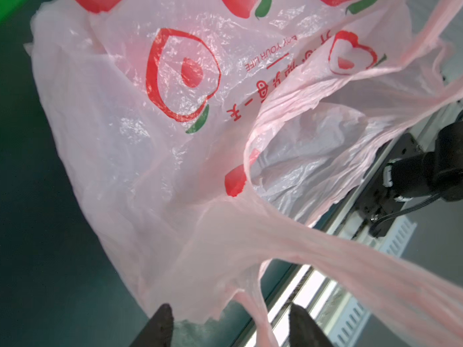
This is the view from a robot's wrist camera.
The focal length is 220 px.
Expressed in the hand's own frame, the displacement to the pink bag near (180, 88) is 4.2 centimeters to the left, 7.7 centimeters up and 13.7 centimeters forward.
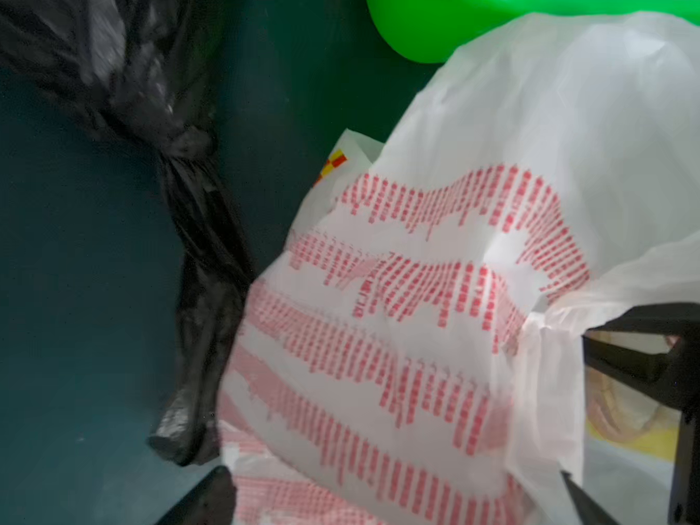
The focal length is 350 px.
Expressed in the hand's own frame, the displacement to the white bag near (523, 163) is 3.7 centimeters to the right, 7.5 centimeters up and 3.6 centimeters forward.
